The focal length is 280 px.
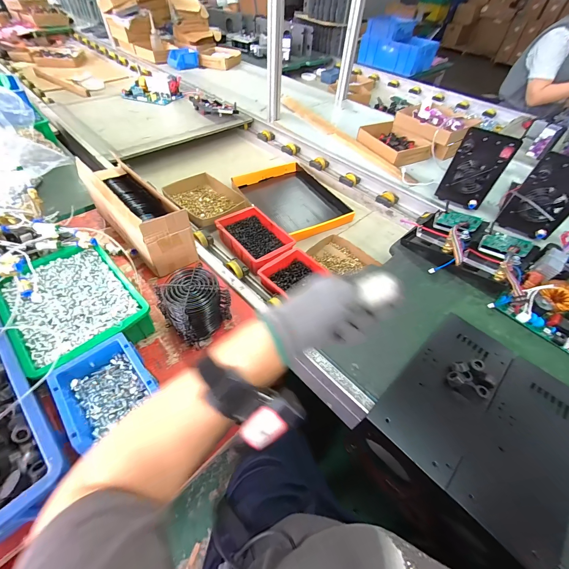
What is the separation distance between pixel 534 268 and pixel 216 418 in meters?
0.711

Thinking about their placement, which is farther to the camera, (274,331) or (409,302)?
(409,302)

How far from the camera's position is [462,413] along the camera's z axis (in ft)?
1.409

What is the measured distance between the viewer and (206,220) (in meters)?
0.774

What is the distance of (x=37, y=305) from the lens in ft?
1.534

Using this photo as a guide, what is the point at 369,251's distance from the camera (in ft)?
2.553

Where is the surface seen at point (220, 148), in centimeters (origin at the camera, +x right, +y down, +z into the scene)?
(-25.0, -53.4, 109.9)

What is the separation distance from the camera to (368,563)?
8.02 inches

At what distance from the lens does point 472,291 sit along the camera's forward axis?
0.606 m

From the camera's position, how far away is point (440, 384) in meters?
0.461

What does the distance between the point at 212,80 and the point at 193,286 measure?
145.9 centimetres

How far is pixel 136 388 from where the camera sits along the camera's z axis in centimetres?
42.4

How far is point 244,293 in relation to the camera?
1.888 feet

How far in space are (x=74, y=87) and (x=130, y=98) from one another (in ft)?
1.493

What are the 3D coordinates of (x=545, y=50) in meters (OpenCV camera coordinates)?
(1.217, -1.091, 1.307)

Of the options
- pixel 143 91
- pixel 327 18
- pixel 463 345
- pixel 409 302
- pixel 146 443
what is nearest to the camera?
pixel 146 443

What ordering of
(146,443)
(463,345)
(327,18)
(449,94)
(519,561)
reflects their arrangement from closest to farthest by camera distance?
(146,443), (519,561), (463,345), (449,94), (327,18)

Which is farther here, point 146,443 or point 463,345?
point 463,345

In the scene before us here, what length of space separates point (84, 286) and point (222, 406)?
0.416 metres

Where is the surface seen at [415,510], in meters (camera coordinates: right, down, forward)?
(0.214, 0.368, 0.457)

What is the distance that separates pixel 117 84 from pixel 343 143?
129.9cm

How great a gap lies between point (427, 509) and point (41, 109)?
65.93 inches

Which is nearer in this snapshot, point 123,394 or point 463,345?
point 123,394
